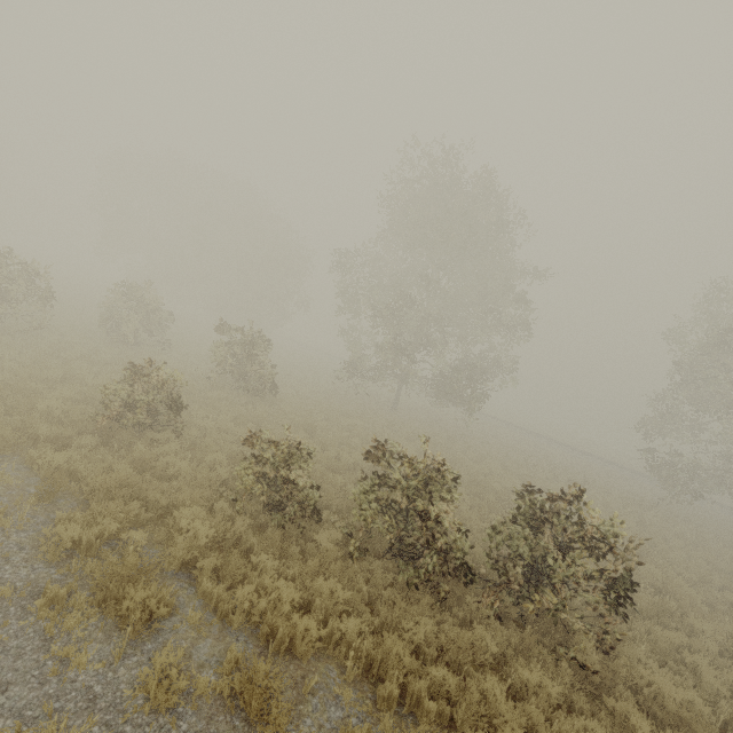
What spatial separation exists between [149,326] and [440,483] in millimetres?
18747

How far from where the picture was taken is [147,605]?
16.1 feet

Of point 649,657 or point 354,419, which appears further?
point 354,419

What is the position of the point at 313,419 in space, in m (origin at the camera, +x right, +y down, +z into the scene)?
(-2.48, 2.48, 17.08)

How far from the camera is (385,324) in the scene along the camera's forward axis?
24750 mm

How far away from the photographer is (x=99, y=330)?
1838 cm

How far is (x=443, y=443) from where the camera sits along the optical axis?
849 inches

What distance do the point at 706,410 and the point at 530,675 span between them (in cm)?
2225

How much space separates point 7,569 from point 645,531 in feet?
76.6

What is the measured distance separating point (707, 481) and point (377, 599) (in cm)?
2731

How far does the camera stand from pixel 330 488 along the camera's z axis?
34.6ft

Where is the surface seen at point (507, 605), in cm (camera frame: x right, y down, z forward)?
(301, 508, 780)

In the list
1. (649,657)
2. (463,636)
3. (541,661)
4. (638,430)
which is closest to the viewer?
(463,636)

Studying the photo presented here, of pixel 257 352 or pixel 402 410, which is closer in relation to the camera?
pixel 257 352

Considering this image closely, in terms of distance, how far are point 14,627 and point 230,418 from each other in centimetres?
887

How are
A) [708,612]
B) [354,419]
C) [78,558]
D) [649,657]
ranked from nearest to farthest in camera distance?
[78,558], [649,657], [708,612], [354,419]

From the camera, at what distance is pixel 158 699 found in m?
4.04

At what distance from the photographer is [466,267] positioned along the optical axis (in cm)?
2708

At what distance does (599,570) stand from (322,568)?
17.6 feet

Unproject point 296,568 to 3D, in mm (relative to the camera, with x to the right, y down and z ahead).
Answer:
(-1293, 3710, 6727)

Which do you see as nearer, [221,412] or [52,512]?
[52,512]

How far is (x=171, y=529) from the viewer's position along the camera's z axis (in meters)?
6.47
